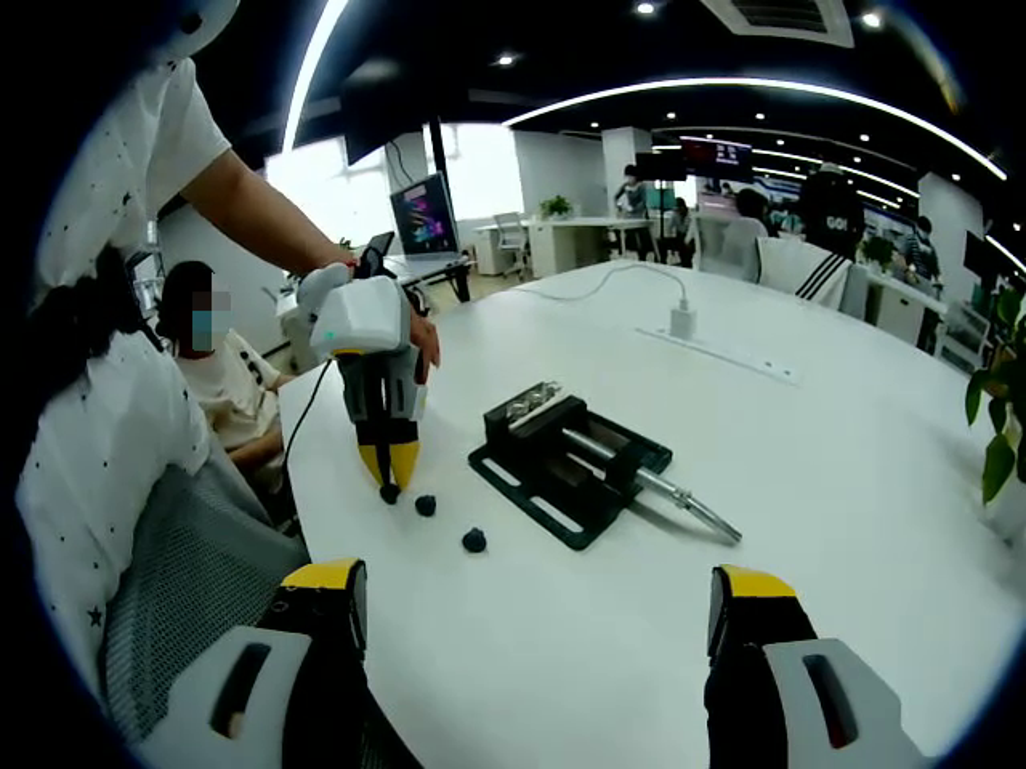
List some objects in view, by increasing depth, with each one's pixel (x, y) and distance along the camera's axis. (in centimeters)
white power strip: [762, 366], 43.2 cm
white power adapter: [682, 326], 50.7 cm
white office desk: [420, 269], 80.7 cm
laptop: [425, 225], 83.5 cm
gray mesh chair: [727, 247], 170.2 cm
white office desk: [557, 244], 347.6 cm
green potted plant: [558, 205], 363.8 cm
gray mesh chair: [512, 233], 385.2 cm

